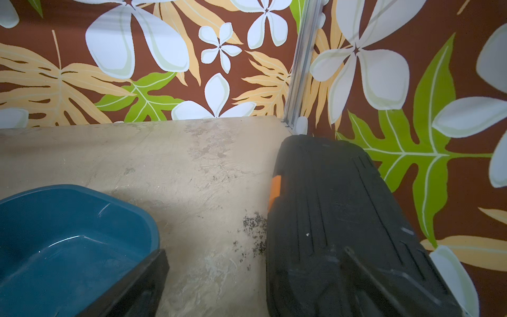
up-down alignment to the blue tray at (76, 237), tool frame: Down by 77 millimetres.
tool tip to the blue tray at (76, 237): 229 millimetres.
